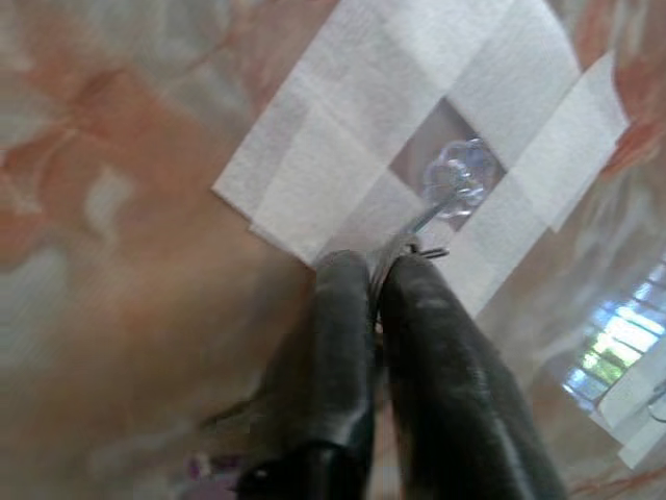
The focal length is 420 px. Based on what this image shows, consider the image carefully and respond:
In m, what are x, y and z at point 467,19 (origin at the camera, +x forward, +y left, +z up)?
(0.107, -0.035, 0.059)

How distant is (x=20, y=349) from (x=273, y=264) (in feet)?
0.205

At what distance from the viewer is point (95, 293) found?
0.324 feet

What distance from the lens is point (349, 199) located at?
115 mm

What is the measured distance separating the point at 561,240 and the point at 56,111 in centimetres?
16.1

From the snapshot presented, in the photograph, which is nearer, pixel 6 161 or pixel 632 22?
pixel 6 161

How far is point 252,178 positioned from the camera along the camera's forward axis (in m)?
0.103

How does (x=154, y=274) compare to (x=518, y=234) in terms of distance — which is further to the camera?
(x=518, y=234)

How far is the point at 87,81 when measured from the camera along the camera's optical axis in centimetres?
8.3

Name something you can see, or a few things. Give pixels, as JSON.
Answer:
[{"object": "clear hook", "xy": [458, 175]}]

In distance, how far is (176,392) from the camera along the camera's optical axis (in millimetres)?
118

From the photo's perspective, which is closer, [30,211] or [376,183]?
[30,211]

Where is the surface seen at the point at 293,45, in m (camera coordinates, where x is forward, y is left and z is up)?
(0.095, 0.009, 0.046)

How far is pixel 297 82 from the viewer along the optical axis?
9.8 centimetres

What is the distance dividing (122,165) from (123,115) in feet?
0.035

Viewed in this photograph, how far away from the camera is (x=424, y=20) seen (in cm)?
10.3

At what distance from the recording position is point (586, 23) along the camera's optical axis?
0.122 meters

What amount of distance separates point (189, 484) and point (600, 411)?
209 millimetres
